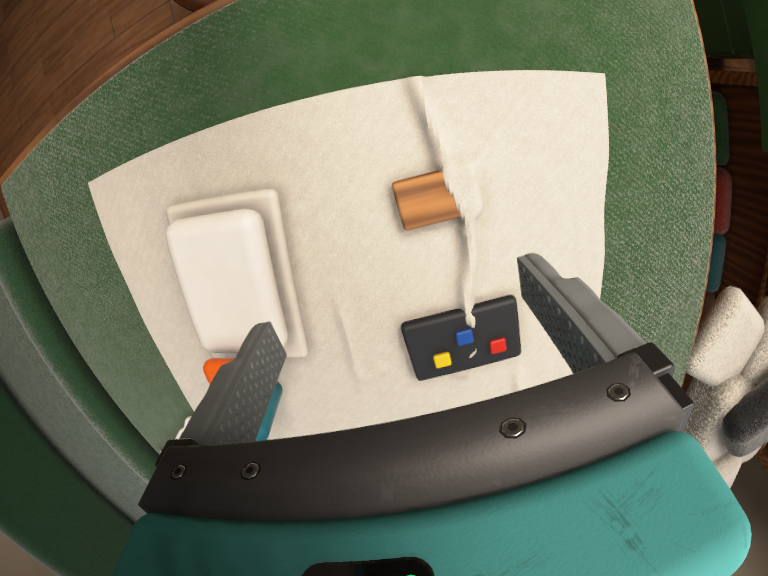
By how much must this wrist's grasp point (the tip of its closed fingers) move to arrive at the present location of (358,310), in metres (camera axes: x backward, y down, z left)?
(-0.494, 0.032, 0.051)

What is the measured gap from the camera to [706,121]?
453 millimetres

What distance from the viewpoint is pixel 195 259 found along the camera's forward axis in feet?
1.672

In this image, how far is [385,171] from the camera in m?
0.534

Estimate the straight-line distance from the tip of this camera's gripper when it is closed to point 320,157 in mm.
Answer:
440

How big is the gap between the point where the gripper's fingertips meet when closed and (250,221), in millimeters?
410

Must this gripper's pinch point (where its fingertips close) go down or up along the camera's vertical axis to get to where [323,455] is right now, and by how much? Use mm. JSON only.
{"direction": "down", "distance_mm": 22}

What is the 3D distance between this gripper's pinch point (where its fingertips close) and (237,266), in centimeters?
43.3

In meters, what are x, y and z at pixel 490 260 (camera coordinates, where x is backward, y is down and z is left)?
(-0.600, -0.048, -0.186)

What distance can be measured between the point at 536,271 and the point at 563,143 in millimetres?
506

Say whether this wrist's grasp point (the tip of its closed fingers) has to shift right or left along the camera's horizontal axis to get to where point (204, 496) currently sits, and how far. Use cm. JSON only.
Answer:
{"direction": "left", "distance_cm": 4.0}

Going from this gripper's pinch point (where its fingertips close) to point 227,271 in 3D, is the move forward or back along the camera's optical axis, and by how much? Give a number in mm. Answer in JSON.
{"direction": "forward", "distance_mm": 367}

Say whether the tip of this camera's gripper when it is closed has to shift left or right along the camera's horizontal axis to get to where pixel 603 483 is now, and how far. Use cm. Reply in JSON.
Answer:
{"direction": "right", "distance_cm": 2.6}

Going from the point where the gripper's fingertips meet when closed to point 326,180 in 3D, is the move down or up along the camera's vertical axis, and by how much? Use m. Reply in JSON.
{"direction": "up", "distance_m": 0.180}

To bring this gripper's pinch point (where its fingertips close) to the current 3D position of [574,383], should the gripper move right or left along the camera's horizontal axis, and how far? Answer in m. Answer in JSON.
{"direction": "right", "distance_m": 0.031}

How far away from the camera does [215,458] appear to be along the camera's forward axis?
6.6 cm

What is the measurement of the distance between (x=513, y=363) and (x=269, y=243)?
53.7 centimetres

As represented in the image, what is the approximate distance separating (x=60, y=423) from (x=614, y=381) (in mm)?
1761

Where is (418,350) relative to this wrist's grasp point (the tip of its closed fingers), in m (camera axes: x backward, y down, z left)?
(-0.502, 0.108, -0.060)

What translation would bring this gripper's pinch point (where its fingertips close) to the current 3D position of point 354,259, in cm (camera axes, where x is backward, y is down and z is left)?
(-44.8, -5.8, 5.5)
